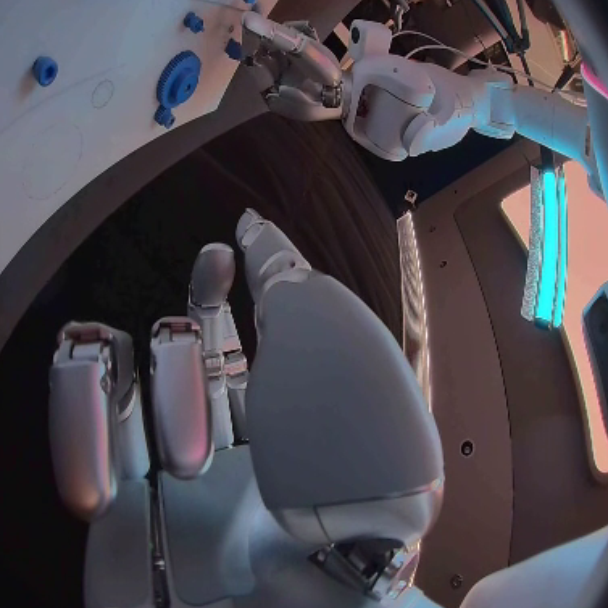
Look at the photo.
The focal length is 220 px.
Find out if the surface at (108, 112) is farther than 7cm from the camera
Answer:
yes
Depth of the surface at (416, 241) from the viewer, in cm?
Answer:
about 232.7cm
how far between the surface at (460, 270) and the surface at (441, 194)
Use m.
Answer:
about 1.149m
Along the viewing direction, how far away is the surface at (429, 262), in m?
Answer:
about 2.049m
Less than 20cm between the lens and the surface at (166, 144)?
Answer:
no
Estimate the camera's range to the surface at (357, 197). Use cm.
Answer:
about 187.6cm
